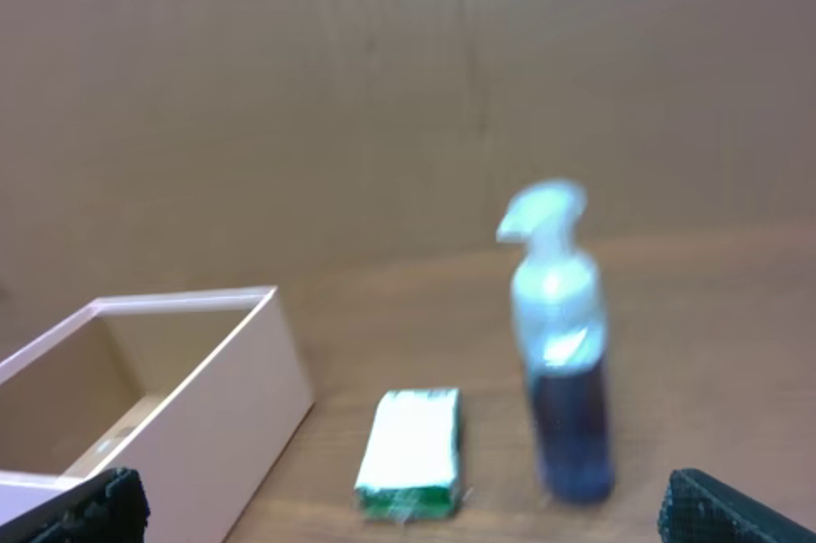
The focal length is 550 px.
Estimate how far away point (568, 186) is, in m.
0.574
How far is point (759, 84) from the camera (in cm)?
48.4
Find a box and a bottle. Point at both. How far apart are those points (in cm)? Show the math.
Box: at (77, 419), depth ≈ 44.2 cm
Bottle: at (558, 310), depth ≈ 24.8 cm
Gap across the image ≈ 34.7 cm
Depth gap = 44.2 - 24.8 = 19.4 cm
Straight-line distance = √(gap across the image² + depth gap²) = √(34.7² + 19.4²) = 39.8 cm
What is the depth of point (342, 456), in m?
0.380
